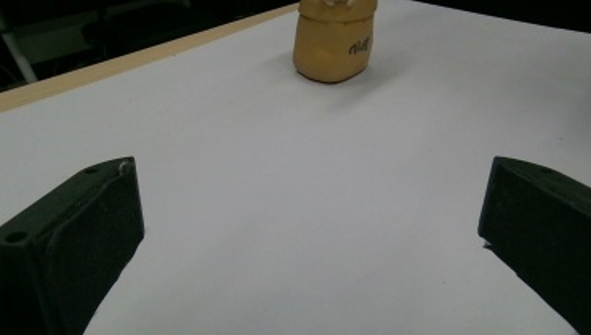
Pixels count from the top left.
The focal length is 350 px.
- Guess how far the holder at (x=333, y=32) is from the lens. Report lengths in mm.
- about 320 millimeters
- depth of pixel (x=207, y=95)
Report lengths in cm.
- about 33.6 centimeters
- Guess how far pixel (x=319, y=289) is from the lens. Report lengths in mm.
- about 177 millimeters
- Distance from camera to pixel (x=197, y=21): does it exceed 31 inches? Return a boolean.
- true
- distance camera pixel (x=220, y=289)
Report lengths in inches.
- about 7.0 inches
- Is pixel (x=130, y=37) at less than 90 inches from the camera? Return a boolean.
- true
